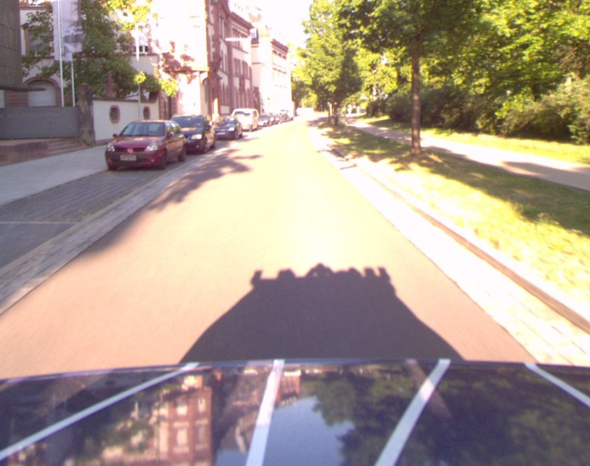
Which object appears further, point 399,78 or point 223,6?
point 223,6

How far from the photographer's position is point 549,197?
8167 millimetres

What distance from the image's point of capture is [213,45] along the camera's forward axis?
155ft

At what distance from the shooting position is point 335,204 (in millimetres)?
8578

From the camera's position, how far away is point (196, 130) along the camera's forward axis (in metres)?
18.6

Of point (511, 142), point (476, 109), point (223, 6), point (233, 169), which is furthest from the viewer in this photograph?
point (223, 6)

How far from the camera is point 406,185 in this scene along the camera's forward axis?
10.0 metres

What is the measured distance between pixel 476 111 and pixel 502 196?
13138 mm

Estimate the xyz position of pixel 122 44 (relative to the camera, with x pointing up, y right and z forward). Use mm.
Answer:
(12460, -11716, 30657)

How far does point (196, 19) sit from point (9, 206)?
3402cm

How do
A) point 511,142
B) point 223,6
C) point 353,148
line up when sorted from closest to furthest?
point 511,142 < point 353,148 < point 223,6

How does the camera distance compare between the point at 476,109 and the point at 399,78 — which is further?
the point at 399,78

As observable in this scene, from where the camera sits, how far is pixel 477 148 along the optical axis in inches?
638

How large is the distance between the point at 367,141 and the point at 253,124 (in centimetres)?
2116

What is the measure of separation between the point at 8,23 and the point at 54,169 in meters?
15.0

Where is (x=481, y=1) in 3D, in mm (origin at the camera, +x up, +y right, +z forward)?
(4679, 3849, 9362)

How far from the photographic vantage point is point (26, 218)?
8.13m

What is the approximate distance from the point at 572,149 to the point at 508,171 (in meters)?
4.22

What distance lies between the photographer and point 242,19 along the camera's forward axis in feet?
214

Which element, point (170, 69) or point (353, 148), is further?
point (170, 69)

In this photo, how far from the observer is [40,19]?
97.1 ft

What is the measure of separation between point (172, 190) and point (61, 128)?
15.2 m

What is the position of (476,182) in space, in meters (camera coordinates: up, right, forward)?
(1.04, 3.63, 9.99)
